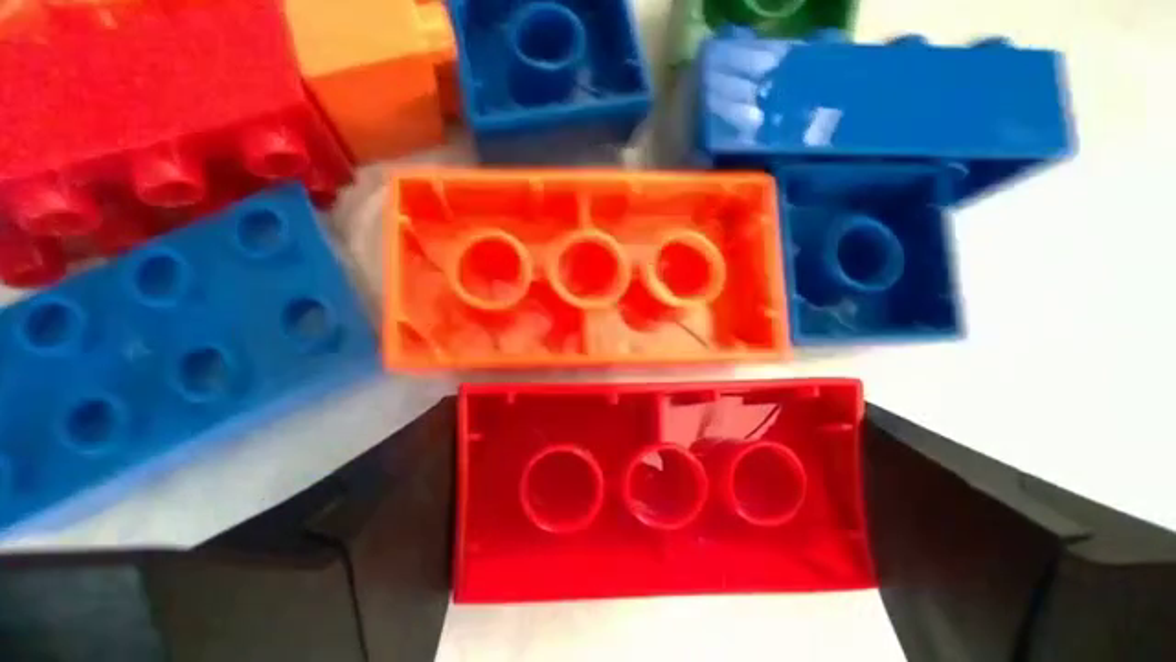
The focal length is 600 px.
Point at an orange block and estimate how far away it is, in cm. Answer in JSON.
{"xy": [561, 267], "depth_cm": 8.3}
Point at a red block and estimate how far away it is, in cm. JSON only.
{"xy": [647, 488], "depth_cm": 8.8}
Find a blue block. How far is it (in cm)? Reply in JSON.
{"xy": [210, 330], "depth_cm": 9.5}
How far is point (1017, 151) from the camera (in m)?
0.09
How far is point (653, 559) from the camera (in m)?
0.09
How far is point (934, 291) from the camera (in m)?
0.09
